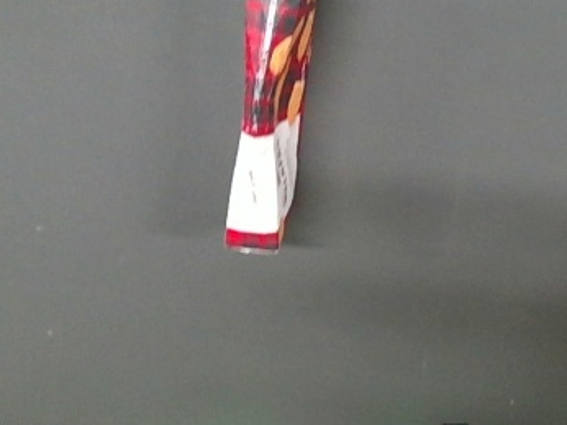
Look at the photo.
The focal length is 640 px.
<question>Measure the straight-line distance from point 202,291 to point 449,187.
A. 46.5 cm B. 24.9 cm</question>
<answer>B.</answer>
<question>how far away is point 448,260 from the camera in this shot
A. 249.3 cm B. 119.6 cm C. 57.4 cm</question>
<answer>C.</answer>
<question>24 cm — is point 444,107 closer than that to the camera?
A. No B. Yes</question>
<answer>A.</answer>
